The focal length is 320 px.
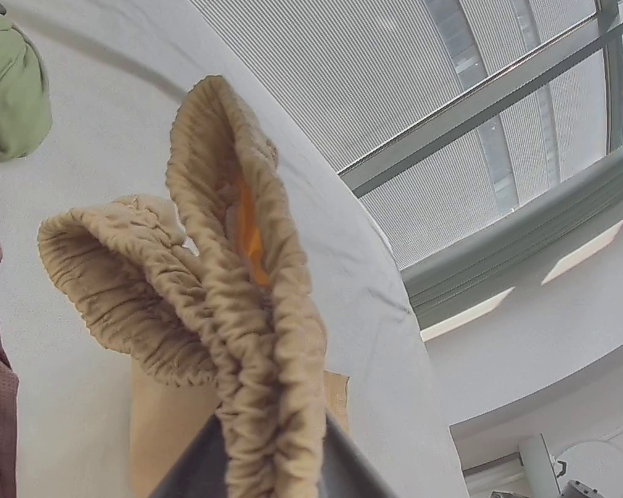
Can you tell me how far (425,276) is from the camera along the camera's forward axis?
1.871m

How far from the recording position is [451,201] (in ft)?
5.383

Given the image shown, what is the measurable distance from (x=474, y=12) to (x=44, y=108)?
1.530m

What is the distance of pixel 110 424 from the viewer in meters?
0.166

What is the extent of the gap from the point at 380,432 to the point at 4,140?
2.001ft

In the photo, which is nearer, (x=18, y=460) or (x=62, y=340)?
(x=18, y=460)

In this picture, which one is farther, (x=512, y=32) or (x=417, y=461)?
(x=512, y=32)

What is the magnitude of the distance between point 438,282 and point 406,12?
1.437m

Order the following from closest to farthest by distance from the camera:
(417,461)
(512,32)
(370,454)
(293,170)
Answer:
1. (370,454)
2. (417,461)
3. (293,170)
4. (512,32)

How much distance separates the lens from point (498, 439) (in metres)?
1.965

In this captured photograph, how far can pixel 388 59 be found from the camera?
3.852 feet

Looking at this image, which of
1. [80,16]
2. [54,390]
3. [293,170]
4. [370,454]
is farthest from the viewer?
[293,170]

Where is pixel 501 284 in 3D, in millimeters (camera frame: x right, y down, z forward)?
(1243, 237, 1958)

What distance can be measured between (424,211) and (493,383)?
1.094m

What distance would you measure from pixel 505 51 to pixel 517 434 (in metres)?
2.361

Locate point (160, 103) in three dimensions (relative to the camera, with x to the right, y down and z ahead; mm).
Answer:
(-200, -198, 375)

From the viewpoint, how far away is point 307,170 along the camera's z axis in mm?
901

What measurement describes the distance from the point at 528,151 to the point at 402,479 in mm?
1686

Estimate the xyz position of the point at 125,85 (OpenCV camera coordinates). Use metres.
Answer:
(-0.227, -0.204, 0.324)

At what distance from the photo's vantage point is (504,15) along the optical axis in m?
1.095

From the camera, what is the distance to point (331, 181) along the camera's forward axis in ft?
3.779

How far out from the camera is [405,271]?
1894 mm

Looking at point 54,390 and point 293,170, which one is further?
point 293,170
